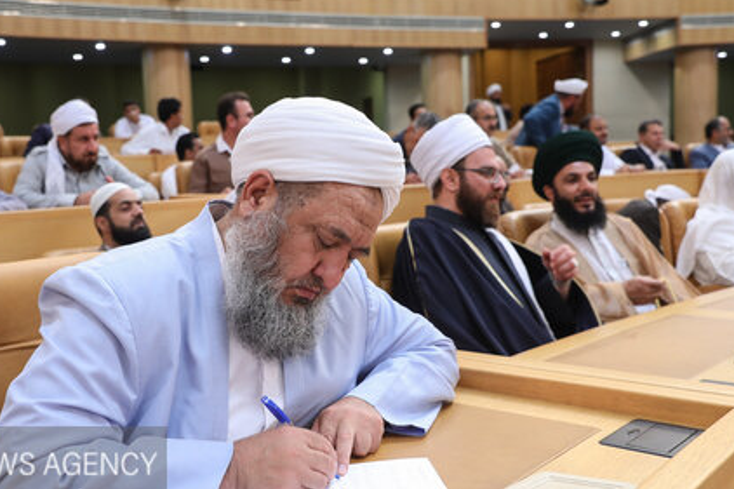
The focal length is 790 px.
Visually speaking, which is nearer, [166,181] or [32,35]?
[166,181]

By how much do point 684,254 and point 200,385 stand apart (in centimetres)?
376

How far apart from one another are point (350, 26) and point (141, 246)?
12379mm

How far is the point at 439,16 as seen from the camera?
13.6 metres

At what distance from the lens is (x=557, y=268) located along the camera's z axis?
262 cm

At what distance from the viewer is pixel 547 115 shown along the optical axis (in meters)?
7.36

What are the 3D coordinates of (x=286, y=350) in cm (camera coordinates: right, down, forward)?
(-14, 18, 132)

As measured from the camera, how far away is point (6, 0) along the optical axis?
1075cm

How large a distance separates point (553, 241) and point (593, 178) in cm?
33

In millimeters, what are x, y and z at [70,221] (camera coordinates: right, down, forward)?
(-1635, -125, 4274)

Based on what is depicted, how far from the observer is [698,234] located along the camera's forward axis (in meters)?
4.41

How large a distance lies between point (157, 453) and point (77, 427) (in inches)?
4.6

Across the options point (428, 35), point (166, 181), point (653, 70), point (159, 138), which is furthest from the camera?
point (653, 70)

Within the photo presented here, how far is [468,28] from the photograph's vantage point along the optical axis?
13.8 meters

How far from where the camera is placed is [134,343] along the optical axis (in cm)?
115

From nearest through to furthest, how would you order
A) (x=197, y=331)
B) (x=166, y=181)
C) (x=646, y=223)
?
(x=197, y=331)
(x=646, y=223)
(x=166, y=181)

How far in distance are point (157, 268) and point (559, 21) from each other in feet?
46.7

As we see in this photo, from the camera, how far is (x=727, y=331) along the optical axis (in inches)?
86.3

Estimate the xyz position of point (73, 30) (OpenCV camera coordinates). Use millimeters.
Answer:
(-4300, -3139, 11437)

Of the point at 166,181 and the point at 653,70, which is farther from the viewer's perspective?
the point at 653,70

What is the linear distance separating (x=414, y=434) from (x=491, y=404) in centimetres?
22

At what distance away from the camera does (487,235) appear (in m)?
2.93

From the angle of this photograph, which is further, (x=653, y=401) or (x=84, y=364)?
(x=653, y=401)
